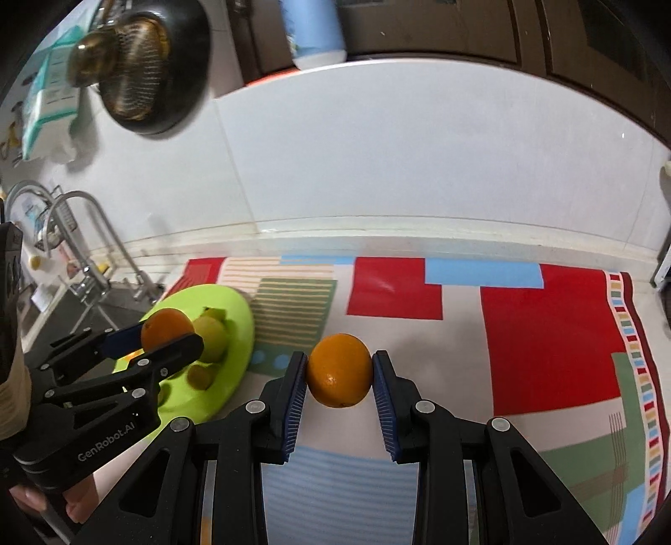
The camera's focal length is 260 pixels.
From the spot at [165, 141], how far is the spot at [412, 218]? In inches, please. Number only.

14.3

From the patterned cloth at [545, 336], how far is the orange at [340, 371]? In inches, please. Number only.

9.5

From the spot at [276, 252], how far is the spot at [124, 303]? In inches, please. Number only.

14.9

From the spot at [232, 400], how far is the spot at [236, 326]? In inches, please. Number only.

3.3

